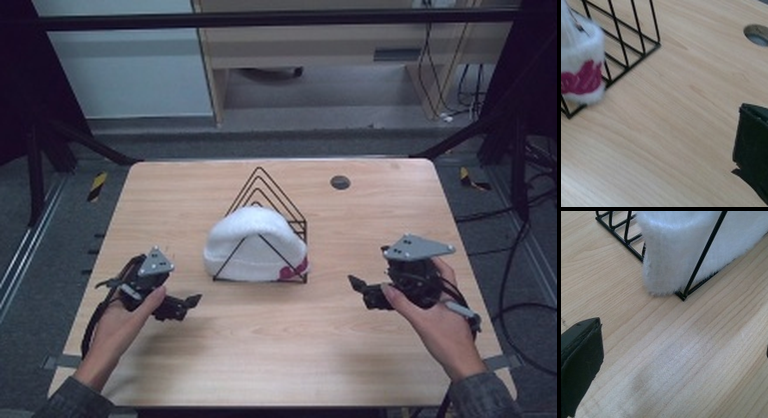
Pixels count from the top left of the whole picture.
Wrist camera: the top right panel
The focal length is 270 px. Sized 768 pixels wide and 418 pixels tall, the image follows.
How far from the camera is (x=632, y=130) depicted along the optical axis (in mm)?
267

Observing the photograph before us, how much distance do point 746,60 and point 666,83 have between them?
0.389 ft

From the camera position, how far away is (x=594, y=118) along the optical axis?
265 millimetres

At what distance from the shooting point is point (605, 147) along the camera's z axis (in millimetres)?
249

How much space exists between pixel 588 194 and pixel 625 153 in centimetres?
5.1

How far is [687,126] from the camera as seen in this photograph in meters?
0.286

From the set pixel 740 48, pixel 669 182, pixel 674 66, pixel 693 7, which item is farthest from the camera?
pixel 693 7

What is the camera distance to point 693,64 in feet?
1.132

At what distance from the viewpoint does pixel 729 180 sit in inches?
10.23

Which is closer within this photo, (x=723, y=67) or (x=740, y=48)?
(x=723, y=67)

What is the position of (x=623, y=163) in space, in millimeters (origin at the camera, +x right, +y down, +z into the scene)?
(-37, 55, 244)

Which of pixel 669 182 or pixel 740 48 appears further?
pixel 740 48

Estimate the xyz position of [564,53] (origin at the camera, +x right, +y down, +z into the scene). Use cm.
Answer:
(-8.8, -4.4, 22.2)

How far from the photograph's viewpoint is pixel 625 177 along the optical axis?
0.237 meters

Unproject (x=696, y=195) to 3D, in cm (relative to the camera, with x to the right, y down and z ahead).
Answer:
(2.6, 8.0, 24.3)

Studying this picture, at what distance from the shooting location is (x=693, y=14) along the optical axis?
41.2 cm

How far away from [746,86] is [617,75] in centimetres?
15.3

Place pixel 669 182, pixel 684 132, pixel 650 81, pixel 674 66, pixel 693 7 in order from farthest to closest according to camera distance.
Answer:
1. pixel 693 7
2. pixel 674 66
3. pixel 650 81
4. pixel 684 132
5. pixel 669 182

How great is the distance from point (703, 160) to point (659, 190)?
2.16 inches

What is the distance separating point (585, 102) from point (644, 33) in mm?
145

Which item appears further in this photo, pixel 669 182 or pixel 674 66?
pixel 674 66

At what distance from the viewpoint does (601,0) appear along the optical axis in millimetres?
390

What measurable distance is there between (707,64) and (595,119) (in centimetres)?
16.2
